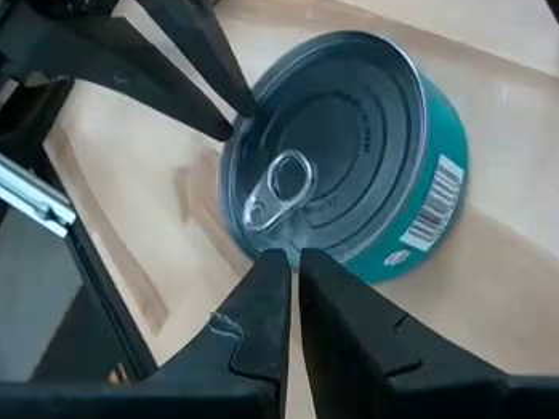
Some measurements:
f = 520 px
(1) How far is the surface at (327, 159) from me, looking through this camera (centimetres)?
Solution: 17.1 centimetres, roughly.
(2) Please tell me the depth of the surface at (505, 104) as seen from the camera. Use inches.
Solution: That's 6.7 inches.
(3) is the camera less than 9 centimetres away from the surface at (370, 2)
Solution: Nope.
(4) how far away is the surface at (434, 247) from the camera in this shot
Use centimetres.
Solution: Its depth is about 17.0 centimetres.
